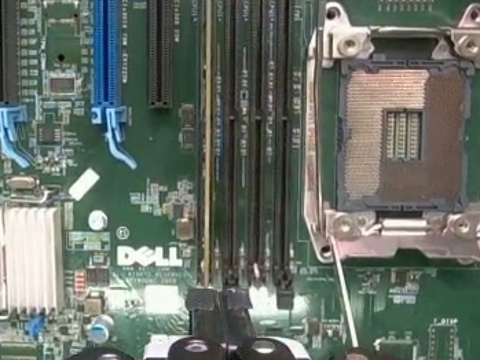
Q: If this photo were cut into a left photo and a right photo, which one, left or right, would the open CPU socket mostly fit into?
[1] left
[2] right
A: [2]
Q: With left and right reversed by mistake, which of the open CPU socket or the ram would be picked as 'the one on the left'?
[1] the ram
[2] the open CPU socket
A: [2]
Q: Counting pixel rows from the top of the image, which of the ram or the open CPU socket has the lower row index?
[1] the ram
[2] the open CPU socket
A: [1]
